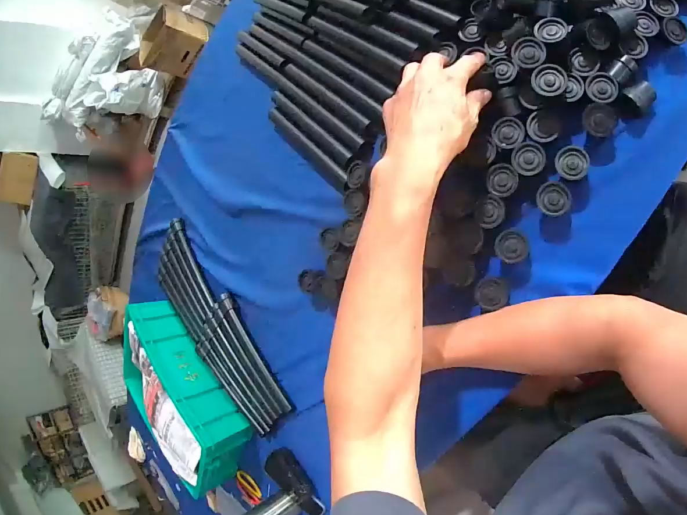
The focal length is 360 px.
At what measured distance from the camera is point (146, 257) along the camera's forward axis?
92.5 centimetres

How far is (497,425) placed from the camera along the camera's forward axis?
0.479m

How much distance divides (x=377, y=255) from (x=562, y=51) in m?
0.288

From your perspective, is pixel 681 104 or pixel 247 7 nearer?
pixel 681 104

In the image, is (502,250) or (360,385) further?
(502,250)

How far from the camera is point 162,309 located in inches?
30.61

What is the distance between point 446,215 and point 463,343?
0.138m

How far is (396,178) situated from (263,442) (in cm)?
61.2

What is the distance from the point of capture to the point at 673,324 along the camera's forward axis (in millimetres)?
182

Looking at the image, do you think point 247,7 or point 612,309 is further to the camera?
point 247,7

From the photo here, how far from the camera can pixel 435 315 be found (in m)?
0.393

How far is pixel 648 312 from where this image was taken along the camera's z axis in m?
0.215

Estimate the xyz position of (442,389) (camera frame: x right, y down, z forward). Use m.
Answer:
(0.109, 0.154, 0.383)

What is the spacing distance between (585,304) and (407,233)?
17.8cm

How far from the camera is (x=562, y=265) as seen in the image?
32.4 centimetres

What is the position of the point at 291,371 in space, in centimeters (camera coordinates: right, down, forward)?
(-9.1, 18.2, 55.9)

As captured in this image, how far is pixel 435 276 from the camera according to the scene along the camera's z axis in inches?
15.39

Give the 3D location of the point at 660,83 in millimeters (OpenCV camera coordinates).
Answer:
(313, -191, 226)

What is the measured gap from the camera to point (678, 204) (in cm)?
29.4

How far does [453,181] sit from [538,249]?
118 millimetres

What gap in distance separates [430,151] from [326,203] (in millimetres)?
233
